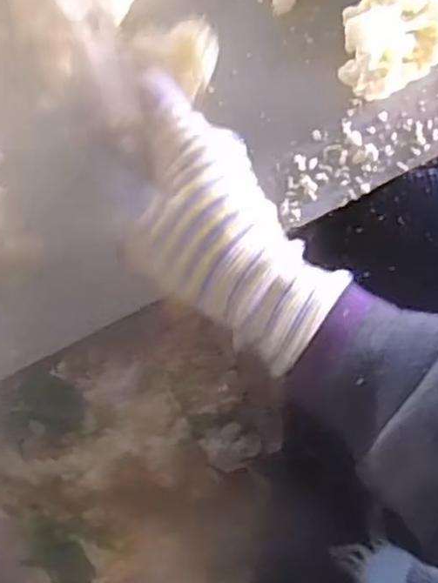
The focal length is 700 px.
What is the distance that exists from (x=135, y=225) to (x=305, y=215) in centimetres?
11.9

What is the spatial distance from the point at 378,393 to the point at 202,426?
30.6 cm

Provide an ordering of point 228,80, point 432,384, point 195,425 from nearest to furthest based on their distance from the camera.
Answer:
point 432,384
point 228,80
point 195,425

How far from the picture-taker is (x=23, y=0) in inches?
14.33

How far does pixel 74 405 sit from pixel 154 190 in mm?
337

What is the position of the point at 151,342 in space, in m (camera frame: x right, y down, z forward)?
(-0.059, 0.045, 0.600)

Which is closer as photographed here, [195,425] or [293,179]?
[293,179]

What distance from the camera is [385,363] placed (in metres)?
0.28

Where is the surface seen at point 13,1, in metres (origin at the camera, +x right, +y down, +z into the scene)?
(-0.108, -0.151, 0.367)

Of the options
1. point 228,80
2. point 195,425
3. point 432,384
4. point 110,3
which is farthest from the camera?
point 195,425

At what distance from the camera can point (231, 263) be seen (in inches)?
11.60

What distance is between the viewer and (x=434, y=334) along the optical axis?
28.7cm

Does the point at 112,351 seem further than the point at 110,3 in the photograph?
Yes

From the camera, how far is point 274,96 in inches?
15.47

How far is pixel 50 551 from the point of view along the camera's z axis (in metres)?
0.55

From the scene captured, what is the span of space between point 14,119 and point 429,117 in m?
0.23

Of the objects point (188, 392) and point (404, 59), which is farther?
point (188, 392)

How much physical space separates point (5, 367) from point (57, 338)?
0.03 metres

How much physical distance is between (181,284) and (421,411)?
0.11 m

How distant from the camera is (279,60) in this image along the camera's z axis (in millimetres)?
397

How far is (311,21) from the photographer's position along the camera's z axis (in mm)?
402

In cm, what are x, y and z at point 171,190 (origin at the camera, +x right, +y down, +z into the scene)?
(-2.0, -4.1, 29.4)

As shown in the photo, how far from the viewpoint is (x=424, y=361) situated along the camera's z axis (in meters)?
0.28
